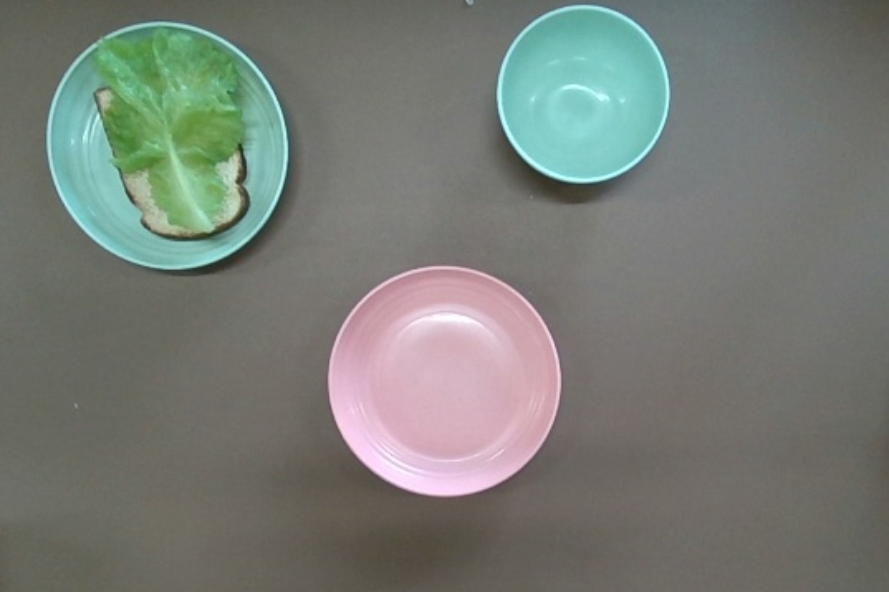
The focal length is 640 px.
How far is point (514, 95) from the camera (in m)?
0.533
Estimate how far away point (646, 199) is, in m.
0.561
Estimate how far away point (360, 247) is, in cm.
56.5
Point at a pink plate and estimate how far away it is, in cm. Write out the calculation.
Pixel: (442, 382)
Opposite edges: (328, 381), (560, 381)
Apparent size = 560 - 328 = 232 px
Actual size ≈ 19.9 cm
Distance from the camera = focal length · actual size / apparent size = 640 · 19.9 / 232 = 54.9 cm
